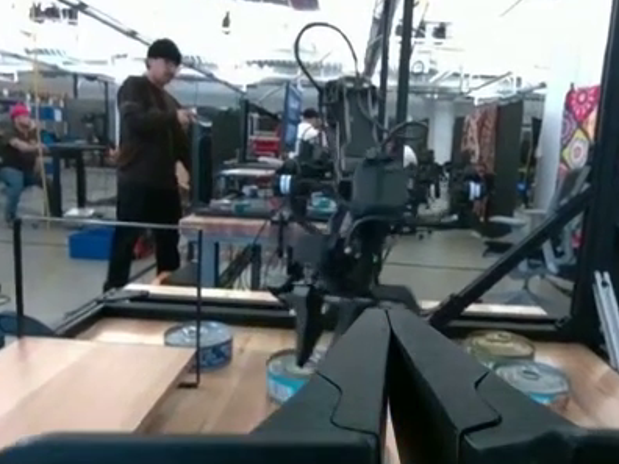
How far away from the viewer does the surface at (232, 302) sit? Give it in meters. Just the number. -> 0.816
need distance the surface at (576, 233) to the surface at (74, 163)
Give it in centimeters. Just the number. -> 441.8
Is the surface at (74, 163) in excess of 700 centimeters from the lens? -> nope
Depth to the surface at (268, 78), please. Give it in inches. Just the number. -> 169.3
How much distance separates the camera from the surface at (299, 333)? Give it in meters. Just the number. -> 0.555
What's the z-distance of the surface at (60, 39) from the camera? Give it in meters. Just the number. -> 4.311
